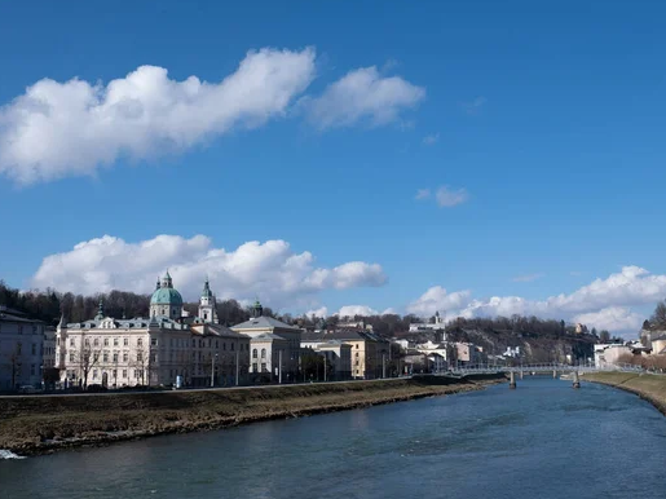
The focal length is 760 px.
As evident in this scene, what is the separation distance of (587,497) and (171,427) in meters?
28.0

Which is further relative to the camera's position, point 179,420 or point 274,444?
point 179,420

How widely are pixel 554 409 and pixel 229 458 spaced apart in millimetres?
44998

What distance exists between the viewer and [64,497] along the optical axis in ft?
92.3

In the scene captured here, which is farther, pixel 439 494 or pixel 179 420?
pixel 179 420

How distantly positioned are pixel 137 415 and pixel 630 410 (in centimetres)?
4453

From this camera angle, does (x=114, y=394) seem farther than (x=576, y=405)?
No

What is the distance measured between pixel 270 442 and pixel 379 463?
9.21 m

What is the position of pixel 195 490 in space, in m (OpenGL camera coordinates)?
(-5.41, -9.52, -29.92)

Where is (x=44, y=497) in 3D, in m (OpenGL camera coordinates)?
(-10.69, -9.19, -28.14)

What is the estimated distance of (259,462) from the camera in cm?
3675

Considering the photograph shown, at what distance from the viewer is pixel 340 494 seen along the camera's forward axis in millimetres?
29450

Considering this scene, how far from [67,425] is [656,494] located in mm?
31496

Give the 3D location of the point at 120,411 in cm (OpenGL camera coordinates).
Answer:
(-1409, -1079, -5041)

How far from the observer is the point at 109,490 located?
29379mm

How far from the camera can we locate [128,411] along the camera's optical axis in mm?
50844

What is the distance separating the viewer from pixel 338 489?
30.5 meters

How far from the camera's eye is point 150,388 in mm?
68327

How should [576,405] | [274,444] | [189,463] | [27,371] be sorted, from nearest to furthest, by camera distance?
[189,463] < [274,444] < [27,371] < [576,405]

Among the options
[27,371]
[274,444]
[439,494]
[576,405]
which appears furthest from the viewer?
[576,405]

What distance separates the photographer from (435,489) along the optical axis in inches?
1207

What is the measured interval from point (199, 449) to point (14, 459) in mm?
9269

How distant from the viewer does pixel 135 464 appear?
1393 inches
